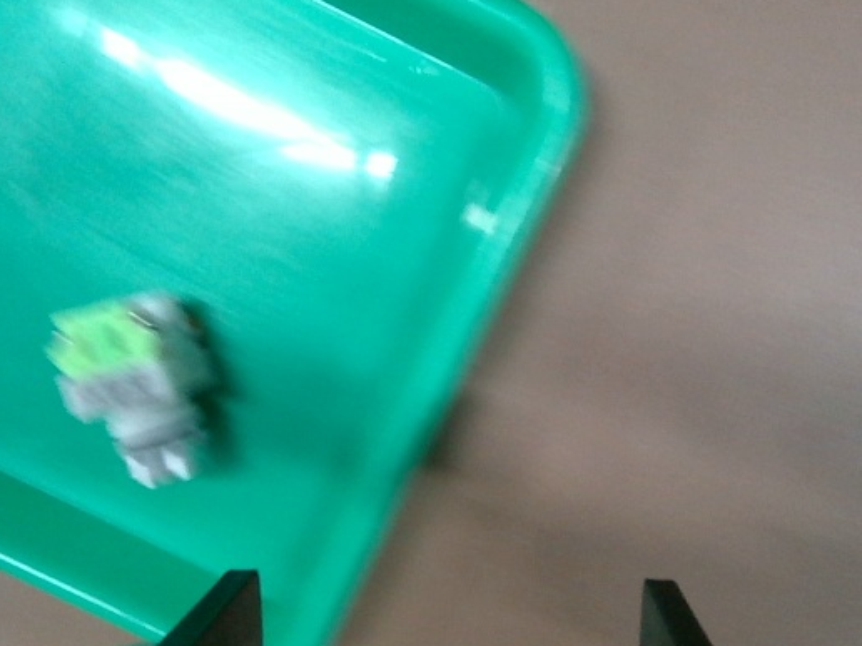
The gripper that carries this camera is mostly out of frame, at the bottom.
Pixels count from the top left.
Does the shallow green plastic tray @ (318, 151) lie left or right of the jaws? left
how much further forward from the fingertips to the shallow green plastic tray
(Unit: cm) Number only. 6.6
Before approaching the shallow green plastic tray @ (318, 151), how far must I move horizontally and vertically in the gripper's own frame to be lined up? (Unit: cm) 4.9 left; 13.2 up
